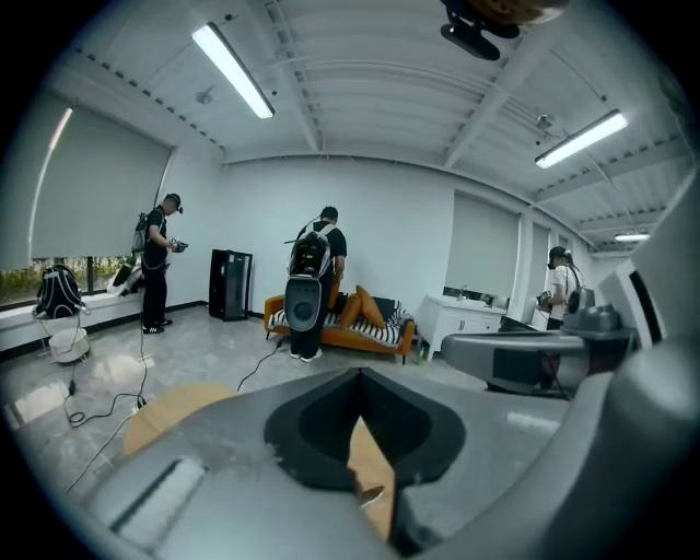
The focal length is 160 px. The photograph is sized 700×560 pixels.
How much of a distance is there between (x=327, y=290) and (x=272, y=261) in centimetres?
133.9

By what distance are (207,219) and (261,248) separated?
1417 mm

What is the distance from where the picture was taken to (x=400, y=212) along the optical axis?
2.173 meters

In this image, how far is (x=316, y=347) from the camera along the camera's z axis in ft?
5.211

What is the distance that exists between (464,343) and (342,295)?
213.6 cm

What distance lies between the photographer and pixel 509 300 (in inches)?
94.92

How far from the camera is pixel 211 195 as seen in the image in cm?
224.0

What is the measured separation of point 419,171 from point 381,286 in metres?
1.828

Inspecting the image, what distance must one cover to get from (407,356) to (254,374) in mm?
1728

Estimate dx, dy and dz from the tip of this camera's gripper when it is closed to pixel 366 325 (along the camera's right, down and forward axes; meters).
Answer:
(0.114, 0.403, 1.727)

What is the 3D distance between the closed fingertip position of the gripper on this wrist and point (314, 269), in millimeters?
1360

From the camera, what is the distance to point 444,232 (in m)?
2.168

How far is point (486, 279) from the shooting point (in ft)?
7.589

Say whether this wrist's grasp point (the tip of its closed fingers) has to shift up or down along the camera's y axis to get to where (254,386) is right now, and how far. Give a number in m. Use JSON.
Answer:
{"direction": "down", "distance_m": 0.750}

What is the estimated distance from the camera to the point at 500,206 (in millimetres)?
2107

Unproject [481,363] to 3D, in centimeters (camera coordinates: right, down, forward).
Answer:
(9.1, 5.7, 9.6)

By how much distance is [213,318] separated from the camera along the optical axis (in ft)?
6.608

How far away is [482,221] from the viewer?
7.219 feet

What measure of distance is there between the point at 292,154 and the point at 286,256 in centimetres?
160.7

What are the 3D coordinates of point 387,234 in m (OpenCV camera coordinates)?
(0.438, -0.703, 2.215)

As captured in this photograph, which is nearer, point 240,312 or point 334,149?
point 334,149

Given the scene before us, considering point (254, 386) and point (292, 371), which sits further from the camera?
point (292, 371)

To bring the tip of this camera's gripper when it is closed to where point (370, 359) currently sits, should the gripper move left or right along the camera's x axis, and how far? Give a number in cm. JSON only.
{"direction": "right", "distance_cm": 15.3}

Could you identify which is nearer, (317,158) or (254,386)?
(254,386)

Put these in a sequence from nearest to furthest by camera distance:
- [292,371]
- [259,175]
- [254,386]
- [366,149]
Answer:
[254,386] < [292,371] < [366,149] < [259,175]

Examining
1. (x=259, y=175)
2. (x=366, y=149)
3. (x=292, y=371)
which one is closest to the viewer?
(x=292, y=371)

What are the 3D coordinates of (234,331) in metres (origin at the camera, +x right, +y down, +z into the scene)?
(-1.583, 0.611, 1.828)
